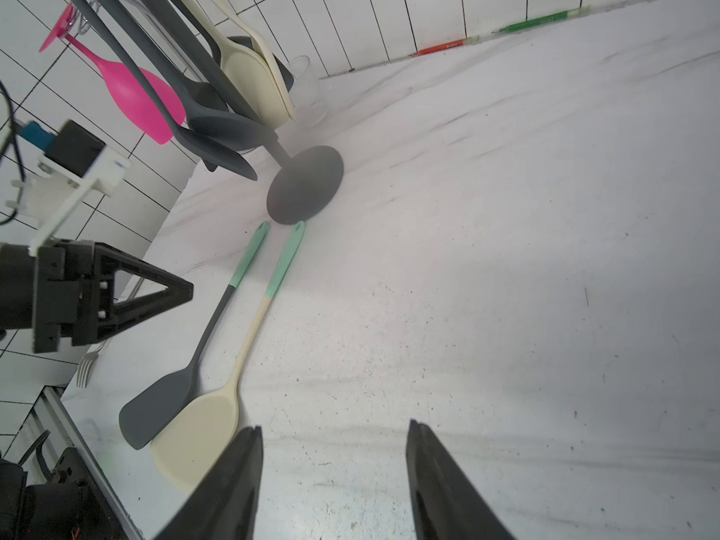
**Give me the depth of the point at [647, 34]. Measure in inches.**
around 13.4 inches

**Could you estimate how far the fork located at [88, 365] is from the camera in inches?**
around 19.9 inches

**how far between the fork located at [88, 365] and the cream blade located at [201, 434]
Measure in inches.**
around 13.6 inches

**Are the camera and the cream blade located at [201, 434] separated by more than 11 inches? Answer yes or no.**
yes

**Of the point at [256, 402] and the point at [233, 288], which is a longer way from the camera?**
the point at [233, 288]

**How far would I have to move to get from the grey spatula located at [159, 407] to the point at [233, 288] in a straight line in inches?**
around 6.6 inches

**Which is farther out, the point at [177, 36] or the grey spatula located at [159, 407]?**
the grey spatula located at [159, 407]

